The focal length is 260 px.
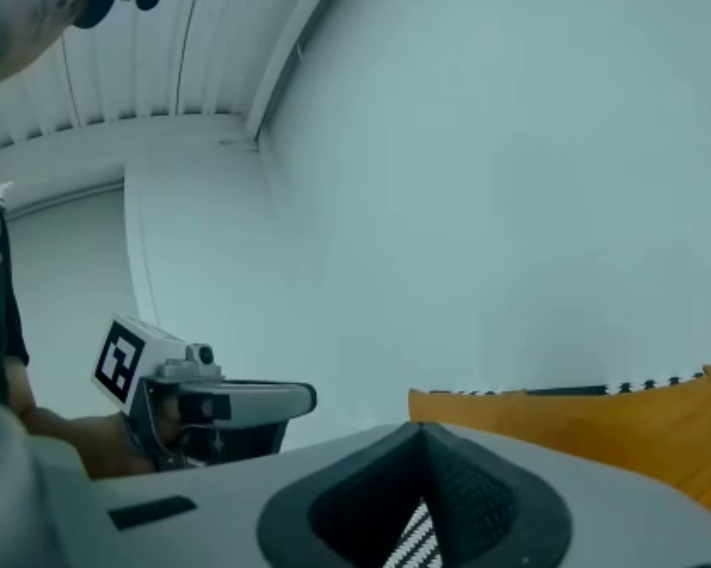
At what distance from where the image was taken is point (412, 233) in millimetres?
954

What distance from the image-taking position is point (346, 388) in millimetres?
1690

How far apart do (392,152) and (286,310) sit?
1214 millimetres

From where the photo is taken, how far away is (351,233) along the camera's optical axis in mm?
1274

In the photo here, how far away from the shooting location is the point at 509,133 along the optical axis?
22.78 inches

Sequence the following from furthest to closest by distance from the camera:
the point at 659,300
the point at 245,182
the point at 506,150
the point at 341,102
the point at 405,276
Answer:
the point at 245,182
the point at 341,102
the point at 405,276
the point at 506,150
the point at 659,300

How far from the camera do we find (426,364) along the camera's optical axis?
1.03 meters

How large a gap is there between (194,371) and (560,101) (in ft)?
2.89

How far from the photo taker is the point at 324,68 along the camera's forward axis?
124.6 cm

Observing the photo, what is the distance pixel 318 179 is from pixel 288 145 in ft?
1.63

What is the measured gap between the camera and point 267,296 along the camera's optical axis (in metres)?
1.73

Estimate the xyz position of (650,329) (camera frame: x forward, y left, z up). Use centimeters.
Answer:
(35.4, -69.6, -10.7)

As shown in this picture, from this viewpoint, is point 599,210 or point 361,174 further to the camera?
point 361,174

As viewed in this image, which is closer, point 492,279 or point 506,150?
point 506,150

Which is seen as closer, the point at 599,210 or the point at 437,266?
the point at 599,210

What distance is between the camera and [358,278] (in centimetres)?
129.5

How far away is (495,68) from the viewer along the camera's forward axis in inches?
21.73

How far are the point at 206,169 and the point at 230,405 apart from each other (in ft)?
6.80

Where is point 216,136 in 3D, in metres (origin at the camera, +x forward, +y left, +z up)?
(1.817, 1.110, 1.109)

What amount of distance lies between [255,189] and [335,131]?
3.006 feet

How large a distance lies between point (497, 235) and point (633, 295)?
414mm

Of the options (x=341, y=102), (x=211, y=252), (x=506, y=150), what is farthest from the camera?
(x=211, y=252)

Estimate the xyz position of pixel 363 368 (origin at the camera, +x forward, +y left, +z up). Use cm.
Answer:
(144.1, -3.3, -48.2)
